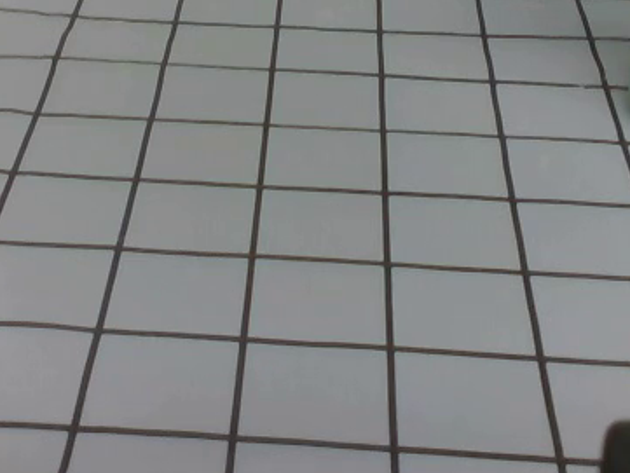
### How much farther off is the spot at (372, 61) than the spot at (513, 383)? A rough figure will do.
5 inches

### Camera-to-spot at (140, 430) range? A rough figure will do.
11 inches

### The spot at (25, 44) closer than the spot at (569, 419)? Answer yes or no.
No

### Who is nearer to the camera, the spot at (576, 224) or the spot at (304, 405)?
The spot at (304, 405)

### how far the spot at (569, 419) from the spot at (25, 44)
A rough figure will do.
10 inches

